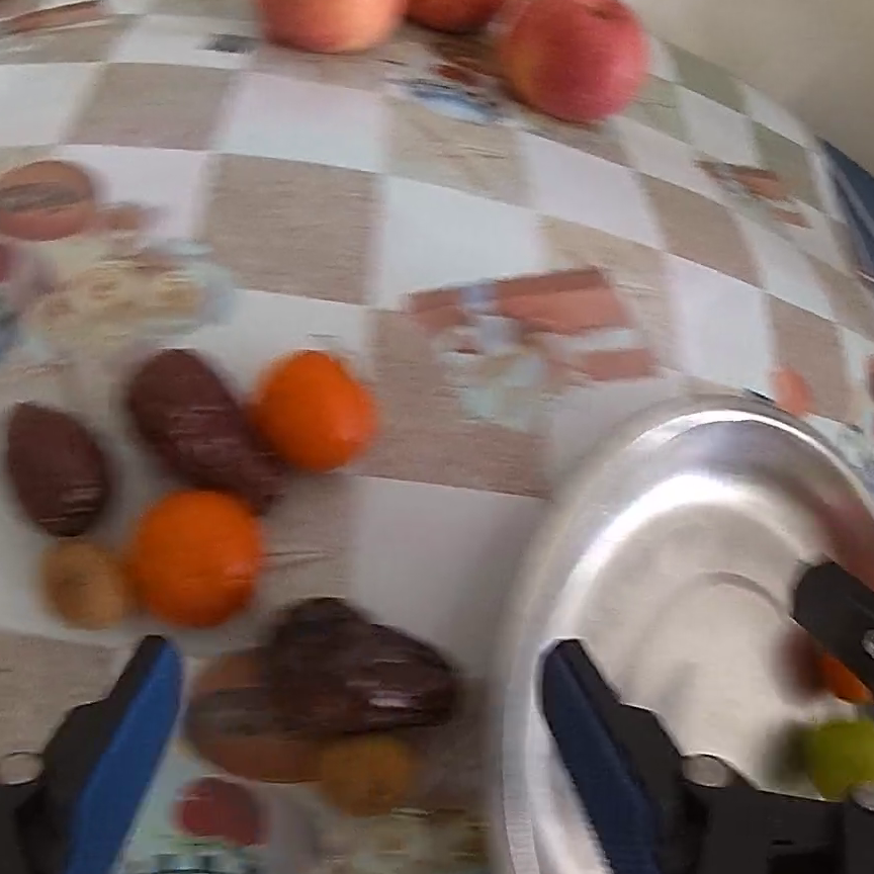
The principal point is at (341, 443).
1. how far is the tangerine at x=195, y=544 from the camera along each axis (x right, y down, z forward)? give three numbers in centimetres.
(-3.8, 1.6, 14.4)
